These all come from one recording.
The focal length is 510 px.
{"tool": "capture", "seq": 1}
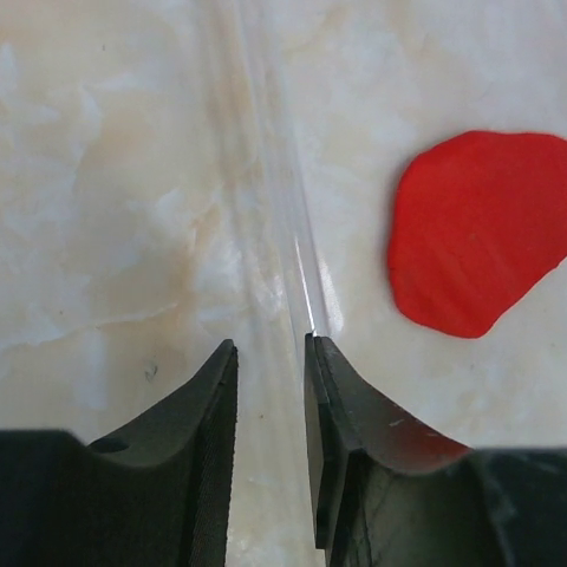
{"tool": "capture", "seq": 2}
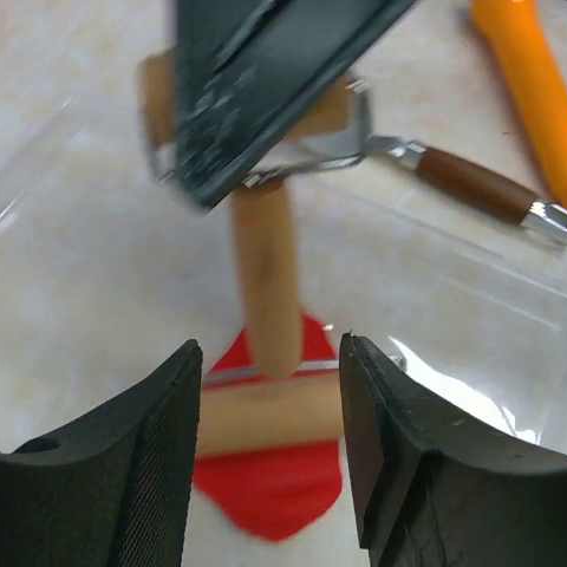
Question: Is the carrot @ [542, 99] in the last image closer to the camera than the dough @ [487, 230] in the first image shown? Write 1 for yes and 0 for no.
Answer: 0

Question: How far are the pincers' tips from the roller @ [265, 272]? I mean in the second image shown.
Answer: 39 millimetres

